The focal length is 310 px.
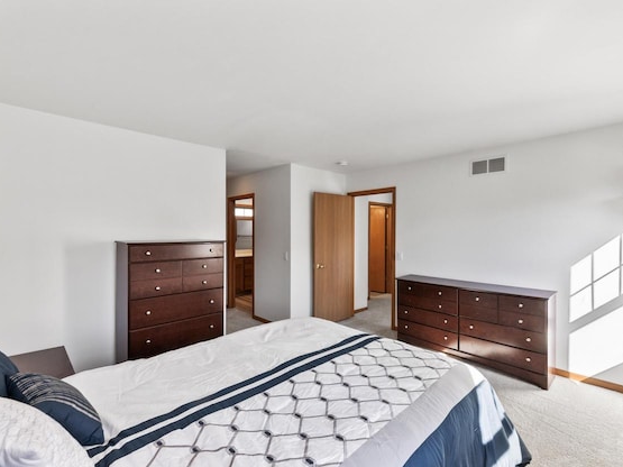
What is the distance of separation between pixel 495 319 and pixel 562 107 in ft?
6.72

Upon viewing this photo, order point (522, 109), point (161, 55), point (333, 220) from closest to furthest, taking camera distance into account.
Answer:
point (161, 55) < point (522, 109) < point (333, 220)

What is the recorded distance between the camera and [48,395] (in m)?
1.15

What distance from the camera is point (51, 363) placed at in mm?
2314

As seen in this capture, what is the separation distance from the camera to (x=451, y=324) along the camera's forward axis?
3523 millimetres

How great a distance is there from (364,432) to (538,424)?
2.02 meters

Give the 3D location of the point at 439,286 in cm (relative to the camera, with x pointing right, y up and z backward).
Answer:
(151, -62, -362)

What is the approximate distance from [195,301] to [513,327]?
3.20 meters

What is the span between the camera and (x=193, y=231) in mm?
3633

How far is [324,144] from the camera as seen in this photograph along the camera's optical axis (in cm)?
355

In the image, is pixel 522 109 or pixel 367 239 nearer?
pixel 522 109

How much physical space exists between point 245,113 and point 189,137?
101cm

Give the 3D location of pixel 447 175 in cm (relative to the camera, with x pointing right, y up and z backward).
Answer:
(179, 76, -403)

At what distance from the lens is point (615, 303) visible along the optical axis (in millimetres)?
2845

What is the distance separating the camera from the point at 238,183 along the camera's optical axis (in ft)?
18.7

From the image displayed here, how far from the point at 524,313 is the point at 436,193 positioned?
1.79 metres

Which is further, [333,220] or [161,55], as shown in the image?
[333,220]

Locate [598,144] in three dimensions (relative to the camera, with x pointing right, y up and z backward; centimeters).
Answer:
(278, 86, -294)

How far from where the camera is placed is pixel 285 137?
3339mm

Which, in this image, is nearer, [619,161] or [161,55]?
[161,55]

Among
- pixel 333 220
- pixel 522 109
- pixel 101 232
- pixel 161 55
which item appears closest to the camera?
pixel 161 55

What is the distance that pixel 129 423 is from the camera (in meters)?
1.30

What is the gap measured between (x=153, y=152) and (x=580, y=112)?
4030mm
